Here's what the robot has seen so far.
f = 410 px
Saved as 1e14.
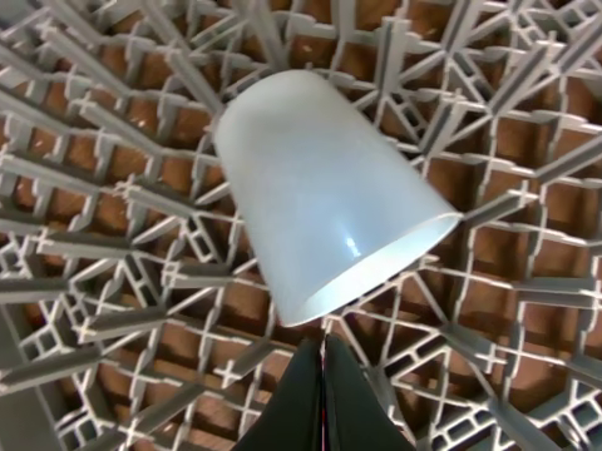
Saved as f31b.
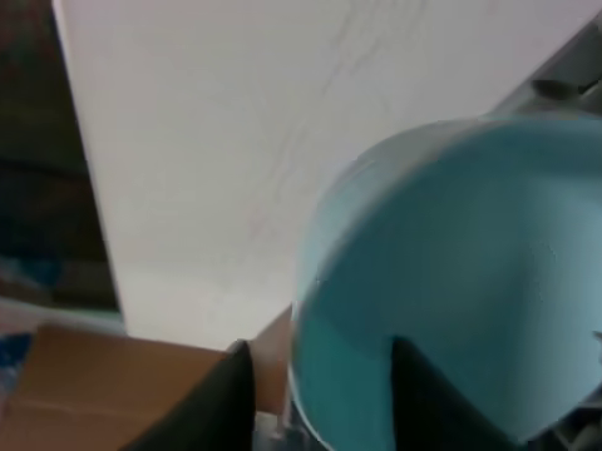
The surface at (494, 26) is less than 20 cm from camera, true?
No
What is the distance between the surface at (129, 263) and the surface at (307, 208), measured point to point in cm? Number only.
40.4
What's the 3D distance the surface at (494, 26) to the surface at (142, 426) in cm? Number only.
135.1
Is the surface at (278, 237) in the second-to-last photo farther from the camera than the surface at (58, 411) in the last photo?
No
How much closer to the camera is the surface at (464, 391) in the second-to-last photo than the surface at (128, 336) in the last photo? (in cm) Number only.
105.5
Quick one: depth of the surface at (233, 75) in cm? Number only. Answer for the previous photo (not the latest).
29.6
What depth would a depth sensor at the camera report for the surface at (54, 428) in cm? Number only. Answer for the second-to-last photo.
27.5
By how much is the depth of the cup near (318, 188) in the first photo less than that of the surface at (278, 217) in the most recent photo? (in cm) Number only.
39.9
